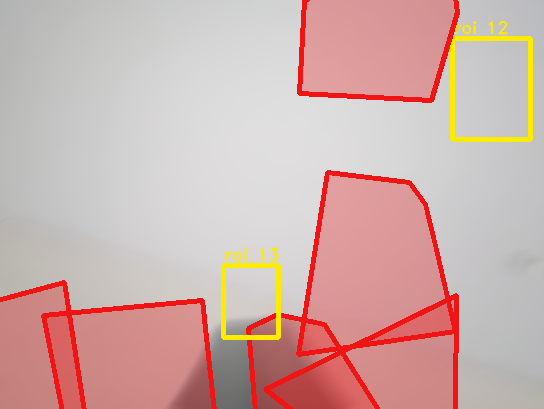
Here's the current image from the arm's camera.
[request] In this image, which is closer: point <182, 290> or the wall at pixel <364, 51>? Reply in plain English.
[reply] Should be the wall at pixel <364, 51>.
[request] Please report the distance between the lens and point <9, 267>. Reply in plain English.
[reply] Approximately 64.4 cm.
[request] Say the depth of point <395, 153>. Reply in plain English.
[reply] Its depth is about 60.5 cm.
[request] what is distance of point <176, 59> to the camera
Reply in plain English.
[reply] About 60.7 cm from the camera.
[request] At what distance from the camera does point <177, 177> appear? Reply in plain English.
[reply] Around 65.9 cm.
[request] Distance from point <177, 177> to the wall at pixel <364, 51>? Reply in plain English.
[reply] ~21.4 cm
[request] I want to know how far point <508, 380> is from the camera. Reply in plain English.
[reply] 67.9 cm, roughly.
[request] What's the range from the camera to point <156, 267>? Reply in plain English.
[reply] 70.9 cm.
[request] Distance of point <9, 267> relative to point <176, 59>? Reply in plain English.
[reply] 25.0 cm or so.
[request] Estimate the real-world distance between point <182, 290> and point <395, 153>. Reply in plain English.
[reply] About 24.6 cm, straight-line.
